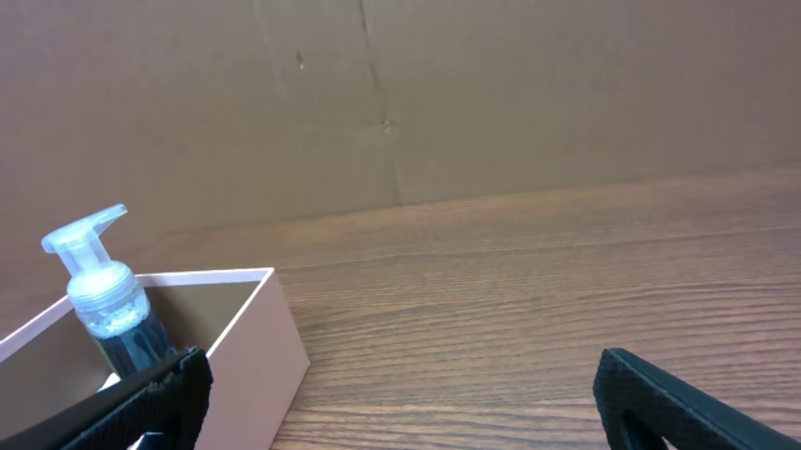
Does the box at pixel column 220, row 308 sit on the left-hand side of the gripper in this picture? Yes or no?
Yes

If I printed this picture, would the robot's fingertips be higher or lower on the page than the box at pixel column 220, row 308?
Lower.

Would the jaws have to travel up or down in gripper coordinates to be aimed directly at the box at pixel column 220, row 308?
Down.

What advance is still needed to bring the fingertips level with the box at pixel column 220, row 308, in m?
0.214 meters.

